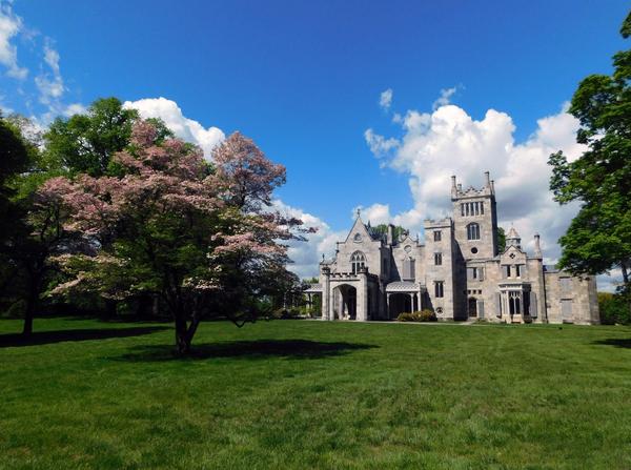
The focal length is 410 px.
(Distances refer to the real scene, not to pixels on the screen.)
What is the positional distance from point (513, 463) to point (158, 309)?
4590 centimetres

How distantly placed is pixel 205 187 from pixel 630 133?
19.5 metres

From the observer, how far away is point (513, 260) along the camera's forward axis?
169ft

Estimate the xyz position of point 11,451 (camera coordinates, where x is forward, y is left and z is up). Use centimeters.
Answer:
(606, 446, -317)

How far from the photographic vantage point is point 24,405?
857 cm

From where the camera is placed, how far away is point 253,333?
86.3 feet

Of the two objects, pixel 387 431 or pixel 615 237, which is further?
pixel 615 237

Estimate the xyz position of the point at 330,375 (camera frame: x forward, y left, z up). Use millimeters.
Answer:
(11828, -436, -4025)

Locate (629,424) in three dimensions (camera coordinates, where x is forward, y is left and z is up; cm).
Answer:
(722, -548, -330)

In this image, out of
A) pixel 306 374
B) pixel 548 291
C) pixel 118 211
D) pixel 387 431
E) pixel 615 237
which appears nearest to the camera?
pixel 387 431

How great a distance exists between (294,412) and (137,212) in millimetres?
10220

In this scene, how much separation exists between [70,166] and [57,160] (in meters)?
1.08

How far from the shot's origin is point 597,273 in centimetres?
2084

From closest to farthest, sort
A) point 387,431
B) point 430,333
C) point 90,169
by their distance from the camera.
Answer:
point 387,431 → point 430,333 → point 90,169

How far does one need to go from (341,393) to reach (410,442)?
328 centimetres

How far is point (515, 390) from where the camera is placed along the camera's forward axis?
10023mm

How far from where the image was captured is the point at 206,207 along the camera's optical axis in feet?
49.6

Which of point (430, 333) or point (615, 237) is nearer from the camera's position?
point (615, 237)

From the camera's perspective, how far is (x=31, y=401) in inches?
353

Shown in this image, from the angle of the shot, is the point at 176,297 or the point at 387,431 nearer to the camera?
the point at 387,431

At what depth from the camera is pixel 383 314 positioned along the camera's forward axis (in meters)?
55.2

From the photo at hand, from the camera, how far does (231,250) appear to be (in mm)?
14430

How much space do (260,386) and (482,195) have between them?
5211cm
